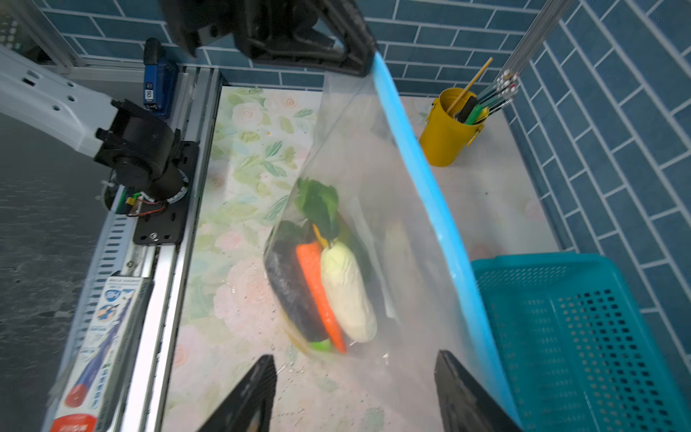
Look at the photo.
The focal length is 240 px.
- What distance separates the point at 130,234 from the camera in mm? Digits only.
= 406
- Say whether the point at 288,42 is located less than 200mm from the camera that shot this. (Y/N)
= Y
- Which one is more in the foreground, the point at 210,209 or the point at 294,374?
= point at 294,374
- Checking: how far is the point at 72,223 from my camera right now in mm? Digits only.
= 401
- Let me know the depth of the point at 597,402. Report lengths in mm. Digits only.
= 385
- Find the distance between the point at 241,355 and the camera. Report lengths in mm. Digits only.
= 363
